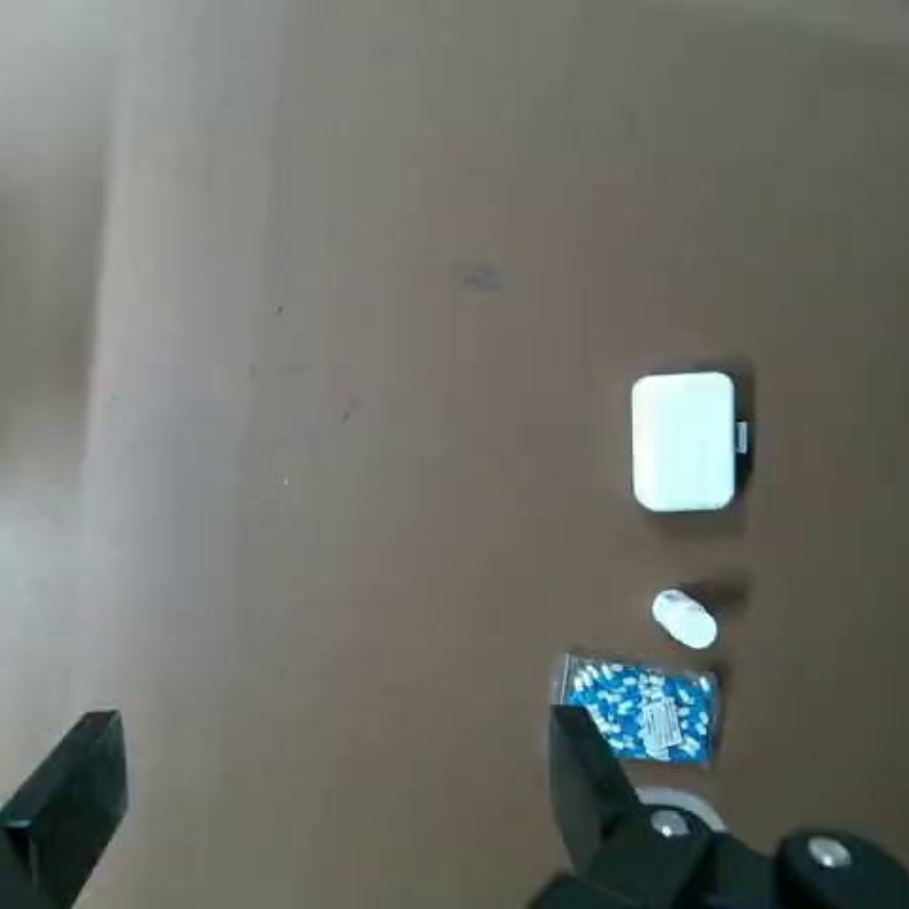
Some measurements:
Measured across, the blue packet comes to 0.081 m.
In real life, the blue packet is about 0.135 m long.
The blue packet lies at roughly 0.623 m from the camera.
